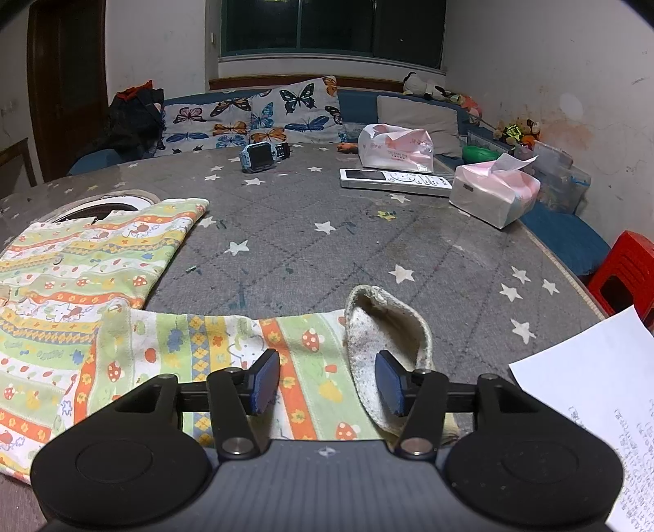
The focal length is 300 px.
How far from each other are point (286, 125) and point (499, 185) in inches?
66.05

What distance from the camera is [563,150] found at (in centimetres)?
117.0

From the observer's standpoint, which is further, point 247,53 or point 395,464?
point 247,53

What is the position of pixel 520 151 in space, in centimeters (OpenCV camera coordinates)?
(109.9, -74.4, 133.9)

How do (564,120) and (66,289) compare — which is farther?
(564,120)

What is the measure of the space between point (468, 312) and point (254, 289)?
165mm

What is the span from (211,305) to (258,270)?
0.051m

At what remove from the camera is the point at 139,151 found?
56.49 inches

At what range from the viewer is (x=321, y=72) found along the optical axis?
82.23 inches

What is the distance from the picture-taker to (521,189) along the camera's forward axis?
12.41 inches

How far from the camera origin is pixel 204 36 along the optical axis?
1429 millimetres

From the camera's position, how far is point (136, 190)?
38.9cm

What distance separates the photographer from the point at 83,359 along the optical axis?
0.149 m

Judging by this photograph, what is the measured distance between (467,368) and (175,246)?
0.847ft

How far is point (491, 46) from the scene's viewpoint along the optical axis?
1.552 metres

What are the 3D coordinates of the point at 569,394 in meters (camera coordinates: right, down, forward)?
(0.172, 0.078, 0.152)

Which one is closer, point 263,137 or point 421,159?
point 421,159

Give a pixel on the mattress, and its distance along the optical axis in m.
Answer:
(449, 261), 0.270 m
